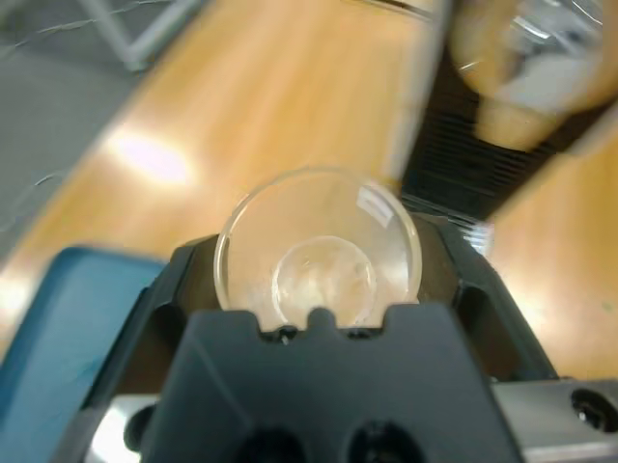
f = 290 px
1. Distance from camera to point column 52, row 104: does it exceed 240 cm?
no
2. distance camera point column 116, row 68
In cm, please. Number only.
134
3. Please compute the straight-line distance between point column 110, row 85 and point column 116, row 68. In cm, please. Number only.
10
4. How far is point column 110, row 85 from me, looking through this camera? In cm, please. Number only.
130
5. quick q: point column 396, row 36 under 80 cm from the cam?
yes
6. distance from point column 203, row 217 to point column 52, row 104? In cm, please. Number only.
161
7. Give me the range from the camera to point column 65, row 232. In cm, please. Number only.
28
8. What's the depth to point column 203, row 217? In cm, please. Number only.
28
